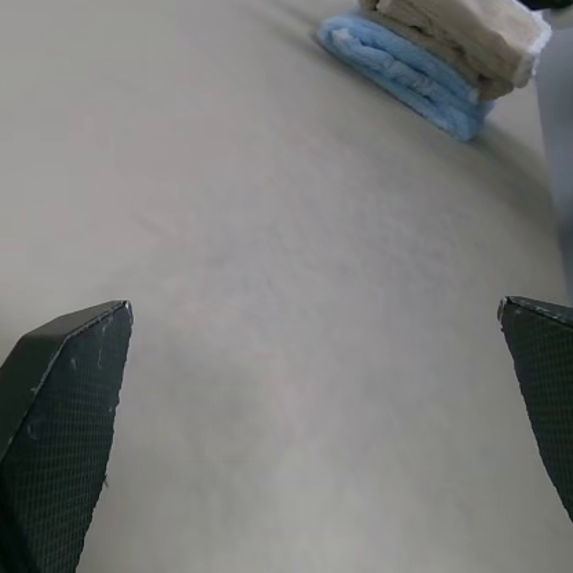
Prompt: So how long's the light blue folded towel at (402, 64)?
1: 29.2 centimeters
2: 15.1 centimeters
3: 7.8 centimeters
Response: 2: 15.1 centimeters

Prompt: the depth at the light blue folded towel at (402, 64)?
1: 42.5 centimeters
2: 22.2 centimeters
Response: 1: 42.5 centimeters

